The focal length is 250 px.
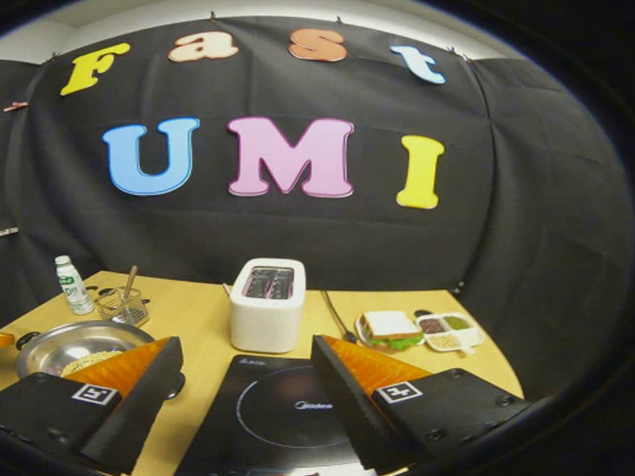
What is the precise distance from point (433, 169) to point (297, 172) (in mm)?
449

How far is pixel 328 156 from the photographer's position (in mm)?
660

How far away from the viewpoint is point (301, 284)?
44.7cm

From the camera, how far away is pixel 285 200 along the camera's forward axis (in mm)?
696

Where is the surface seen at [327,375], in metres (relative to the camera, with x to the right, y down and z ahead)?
(0.011, 0.081, 0.112)

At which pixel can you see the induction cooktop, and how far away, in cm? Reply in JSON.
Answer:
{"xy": [278, 420], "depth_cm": 21.8}

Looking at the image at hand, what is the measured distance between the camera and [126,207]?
651mm

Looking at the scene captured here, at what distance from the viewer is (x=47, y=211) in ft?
1.494

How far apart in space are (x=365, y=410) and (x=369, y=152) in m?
0.706

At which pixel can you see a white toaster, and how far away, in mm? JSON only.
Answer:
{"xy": [267, 304], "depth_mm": 361}

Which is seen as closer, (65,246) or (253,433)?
(253,433)

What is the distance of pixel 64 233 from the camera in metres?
0.532

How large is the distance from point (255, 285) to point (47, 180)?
85.5 cm

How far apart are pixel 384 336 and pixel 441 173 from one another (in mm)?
600

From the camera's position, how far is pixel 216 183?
2.173 ft

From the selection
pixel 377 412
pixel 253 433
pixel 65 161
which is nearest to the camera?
pixel 377 412

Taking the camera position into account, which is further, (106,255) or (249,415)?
(106,255)

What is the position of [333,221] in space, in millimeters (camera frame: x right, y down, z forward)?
(47, -54, 731)

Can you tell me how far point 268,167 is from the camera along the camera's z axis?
0.651 metres
